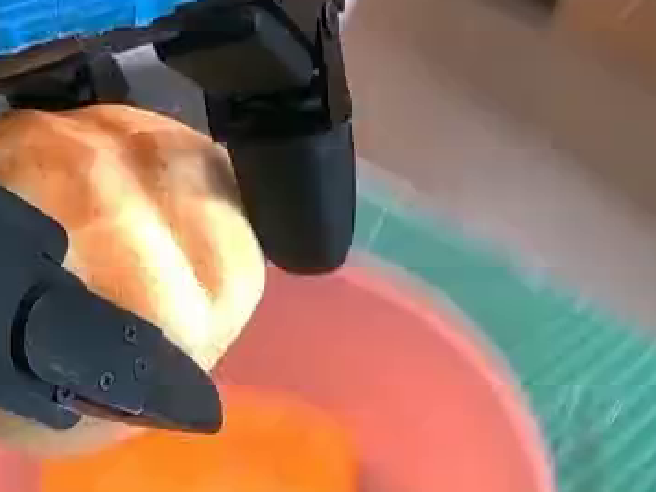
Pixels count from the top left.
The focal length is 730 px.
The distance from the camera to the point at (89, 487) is 0.23 metres.
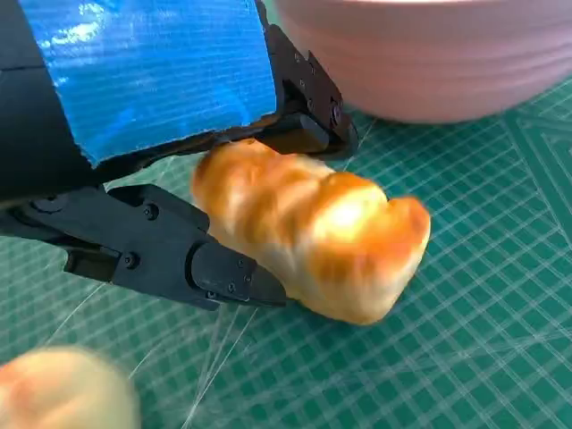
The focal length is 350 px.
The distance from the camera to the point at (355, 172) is 0.20 metres.
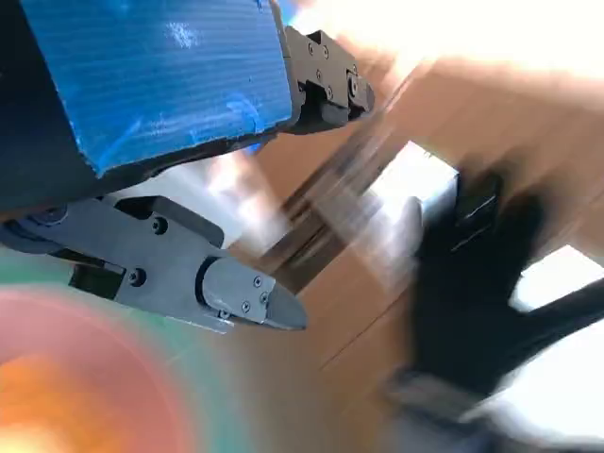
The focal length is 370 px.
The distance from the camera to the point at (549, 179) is 1.96 metres.
